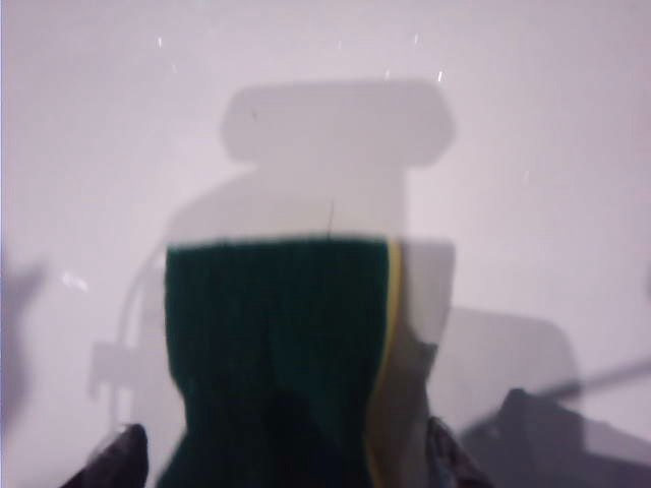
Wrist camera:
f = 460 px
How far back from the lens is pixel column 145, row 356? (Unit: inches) Maybe 6.6 inches.
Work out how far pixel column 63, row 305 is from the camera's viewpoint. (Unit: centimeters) About 18.9 centimeters.
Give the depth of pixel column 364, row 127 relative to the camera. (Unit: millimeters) The depth is 157 millimeters.
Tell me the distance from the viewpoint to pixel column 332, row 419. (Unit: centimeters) The camera is 11.8 centimeters from pixel column 332, row 419.
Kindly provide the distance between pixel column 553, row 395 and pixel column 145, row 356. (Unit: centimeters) Close to 13.3 centimeters.
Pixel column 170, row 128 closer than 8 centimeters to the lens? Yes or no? No.
